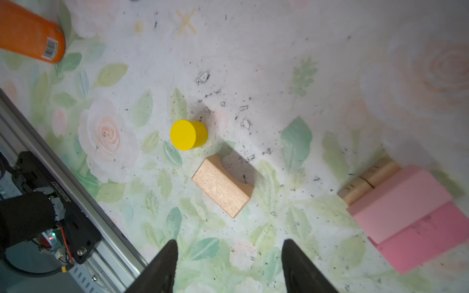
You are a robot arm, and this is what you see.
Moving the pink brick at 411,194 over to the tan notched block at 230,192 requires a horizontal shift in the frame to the left.
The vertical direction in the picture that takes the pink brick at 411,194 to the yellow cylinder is up.
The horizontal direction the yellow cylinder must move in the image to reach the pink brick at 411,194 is right.
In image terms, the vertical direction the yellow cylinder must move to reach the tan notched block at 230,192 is down.
